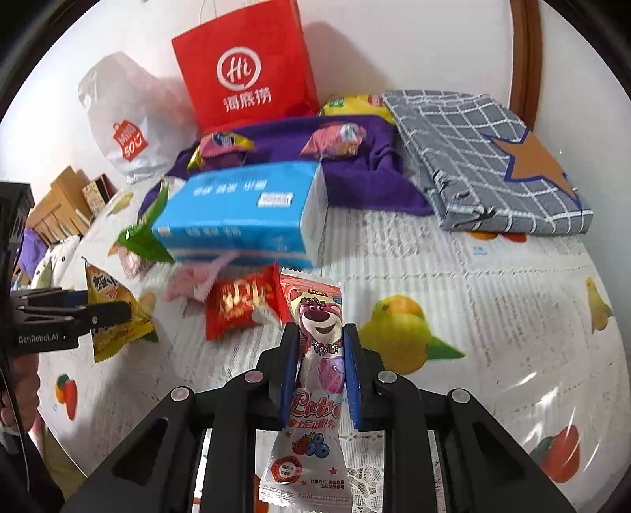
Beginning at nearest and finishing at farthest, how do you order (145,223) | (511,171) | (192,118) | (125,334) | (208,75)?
(125,334) → (145,223) → (511,171) → (208,75) → (192,118)

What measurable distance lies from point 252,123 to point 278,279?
13.91 inches

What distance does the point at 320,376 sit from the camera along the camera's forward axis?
3.77 inches

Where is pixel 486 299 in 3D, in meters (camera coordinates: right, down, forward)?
(0.133, 0.025, 0.161)

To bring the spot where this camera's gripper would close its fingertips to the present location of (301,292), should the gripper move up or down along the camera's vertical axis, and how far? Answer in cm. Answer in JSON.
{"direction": "up", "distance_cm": 2.4}

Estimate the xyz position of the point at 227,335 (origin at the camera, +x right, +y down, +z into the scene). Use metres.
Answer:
(-0.072, 0.052, 0.174)

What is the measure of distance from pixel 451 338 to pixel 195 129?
55.5cm

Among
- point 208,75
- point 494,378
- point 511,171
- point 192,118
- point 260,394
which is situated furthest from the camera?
point 192,118

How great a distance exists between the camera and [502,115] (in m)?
0.266

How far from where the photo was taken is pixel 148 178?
0.418 metres

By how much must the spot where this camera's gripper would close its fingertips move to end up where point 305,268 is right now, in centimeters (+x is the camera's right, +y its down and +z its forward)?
(-1.4, -3.6, 7.5)

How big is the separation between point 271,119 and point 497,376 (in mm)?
471

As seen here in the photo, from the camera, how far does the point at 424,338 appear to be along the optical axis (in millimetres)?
153

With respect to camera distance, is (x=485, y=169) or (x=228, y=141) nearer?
(x=485, y=169)

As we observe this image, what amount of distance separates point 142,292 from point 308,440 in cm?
23.9

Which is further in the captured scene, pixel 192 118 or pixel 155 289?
pixel 192 118

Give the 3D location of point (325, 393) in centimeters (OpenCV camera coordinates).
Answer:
(0.2, 5.3, 9.4)

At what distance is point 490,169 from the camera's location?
0.234 meters

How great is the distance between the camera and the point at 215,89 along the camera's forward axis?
321mm

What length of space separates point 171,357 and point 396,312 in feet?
0.602

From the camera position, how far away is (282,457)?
2.90 inches

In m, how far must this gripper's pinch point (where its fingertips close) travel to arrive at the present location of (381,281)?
0.079

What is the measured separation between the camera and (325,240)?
22.2cm

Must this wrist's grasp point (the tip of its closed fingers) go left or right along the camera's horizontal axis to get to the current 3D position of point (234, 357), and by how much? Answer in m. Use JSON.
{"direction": "left", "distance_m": 0.064}

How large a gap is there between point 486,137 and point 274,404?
43.2 centimetres

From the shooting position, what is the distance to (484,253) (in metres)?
0.188
